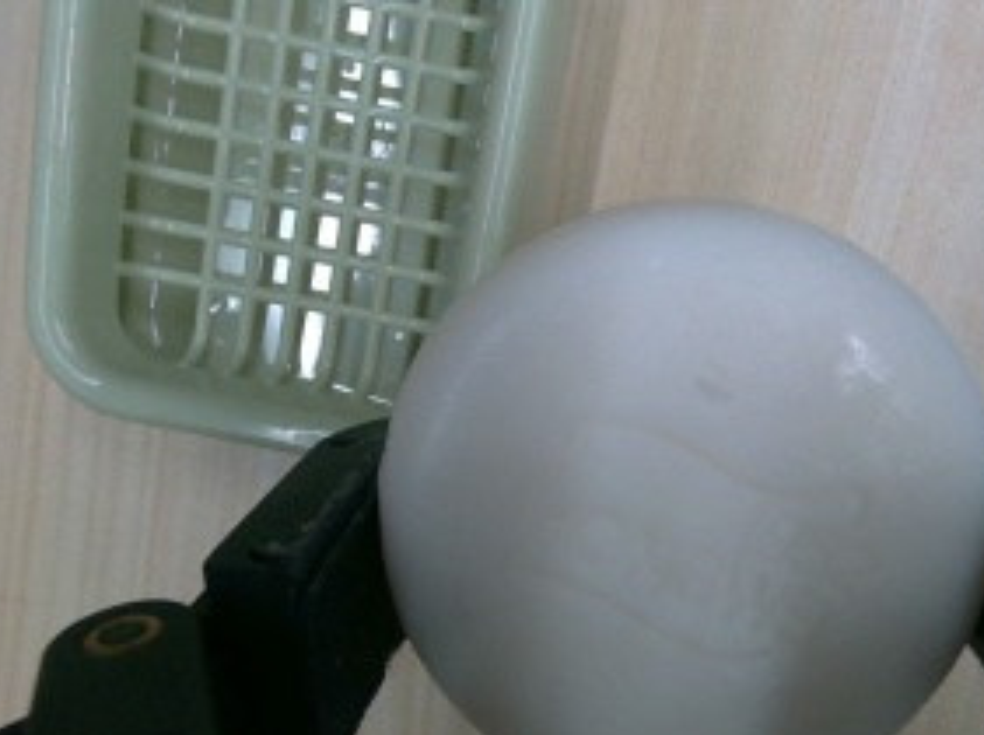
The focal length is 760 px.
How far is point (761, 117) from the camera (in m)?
0.161
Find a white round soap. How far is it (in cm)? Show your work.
Pixel: (691, 463)
Edge pixels: (395, 421), (982, 584)
Apparent size = √((982 − 395)² + (584 − 421)²) = 609 px
Real size ≈ 6.1 cm
Distance from the camera = focal length × real size / apparent size = 760 × 6.1 / 609 = 7.6 cm
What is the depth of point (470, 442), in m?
0.073
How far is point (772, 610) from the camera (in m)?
0.073
